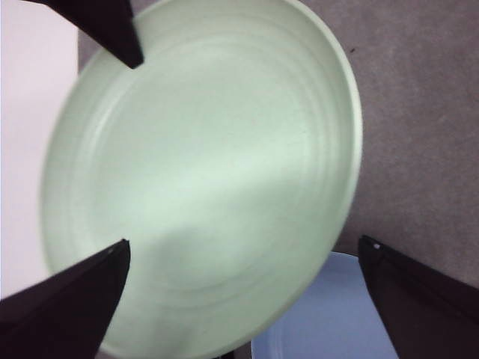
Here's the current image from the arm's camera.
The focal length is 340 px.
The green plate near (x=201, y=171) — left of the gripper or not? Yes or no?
yes
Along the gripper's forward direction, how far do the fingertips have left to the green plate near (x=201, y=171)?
approx. 66 millimetres
